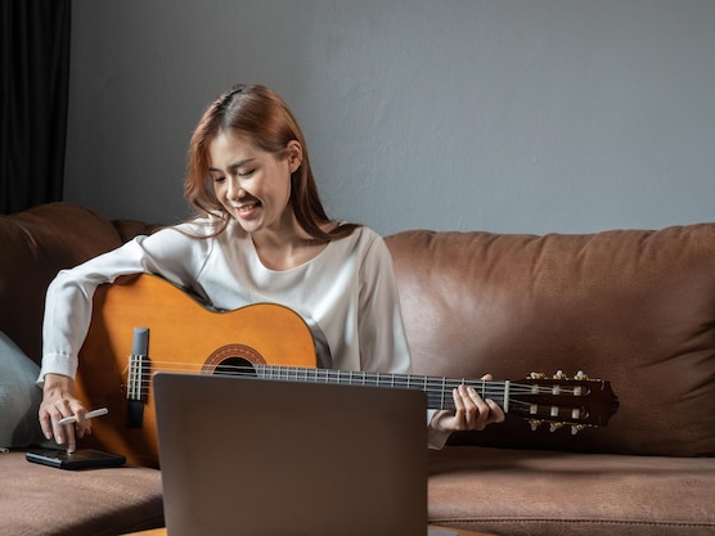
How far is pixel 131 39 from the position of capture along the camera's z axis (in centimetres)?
306

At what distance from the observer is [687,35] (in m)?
2.62

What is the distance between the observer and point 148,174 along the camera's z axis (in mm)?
3065

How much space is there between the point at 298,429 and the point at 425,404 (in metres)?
0.14

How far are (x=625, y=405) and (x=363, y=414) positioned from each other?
1.24 m

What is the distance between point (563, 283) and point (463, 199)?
0.56 metres

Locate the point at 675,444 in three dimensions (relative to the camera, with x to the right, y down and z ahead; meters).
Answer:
(0.66, 0.37, 2.20)

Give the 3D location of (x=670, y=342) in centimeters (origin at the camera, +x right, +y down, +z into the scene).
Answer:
(66, 16, 222)

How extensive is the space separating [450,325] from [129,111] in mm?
1288

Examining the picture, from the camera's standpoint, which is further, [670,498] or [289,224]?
[289,224]

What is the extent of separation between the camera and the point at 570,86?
107 inches

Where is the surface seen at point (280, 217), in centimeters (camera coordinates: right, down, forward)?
(-16, -10, 214)

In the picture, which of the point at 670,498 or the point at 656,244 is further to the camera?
the point at 656,244

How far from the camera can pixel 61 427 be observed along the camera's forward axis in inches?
73.5

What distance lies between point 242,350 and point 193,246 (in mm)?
305

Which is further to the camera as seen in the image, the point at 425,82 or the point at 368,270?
the point at 425,82

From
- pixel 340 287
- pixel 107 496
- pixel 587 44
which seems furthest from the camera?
pixel 587 44

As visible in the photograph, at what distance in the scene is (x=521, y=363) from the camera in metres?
2.27

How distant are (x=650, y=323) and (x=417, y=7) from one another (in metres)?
1.11

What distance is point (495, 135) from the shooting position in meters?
2.76

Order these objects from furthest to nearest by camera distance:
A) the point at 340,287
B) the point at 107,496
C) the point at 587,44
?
the point at 587,44 > the point at 340,287 > the point at 107,496

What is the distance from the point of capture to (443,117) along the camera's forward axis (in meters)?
2.81

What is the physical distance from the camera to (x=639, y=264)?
228 centimetres
